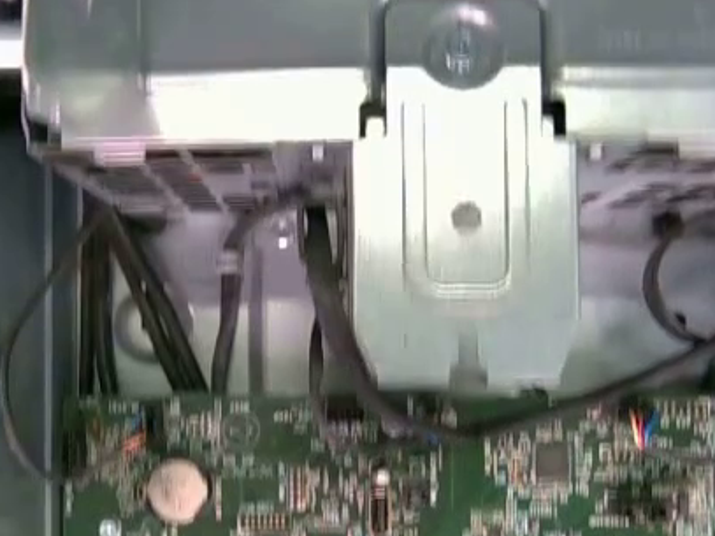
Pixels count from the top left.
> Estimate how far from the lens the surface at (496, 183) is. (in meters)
0.155 m
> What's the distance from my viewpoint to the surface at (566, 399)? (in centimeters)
22.6 cm
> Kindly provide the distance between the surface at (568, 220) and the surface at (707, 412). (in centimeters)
12.0 cm
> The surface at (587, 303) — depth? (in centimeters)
24.9 cm
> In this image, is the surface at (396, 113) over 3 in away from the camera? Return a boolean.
true
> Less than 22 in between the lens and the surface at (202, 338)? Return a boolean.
true
